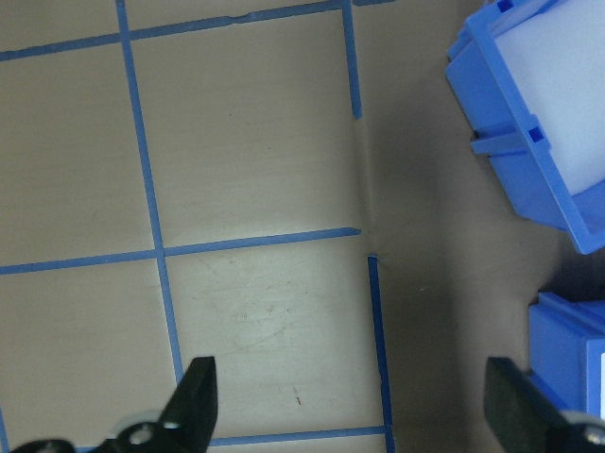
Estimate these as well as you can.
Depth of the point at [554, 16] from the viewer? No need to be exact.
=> 441 mm
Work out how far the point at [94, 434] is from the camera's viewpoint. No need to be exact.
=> 540 mm
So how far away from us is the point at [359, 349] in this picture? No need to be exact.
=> 503 mm
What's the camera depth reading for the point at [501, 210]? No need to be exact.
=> 473 mm
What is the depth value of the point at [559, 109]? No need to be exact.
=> 451 mm
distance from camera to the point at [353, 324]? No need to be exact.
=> 500 mm
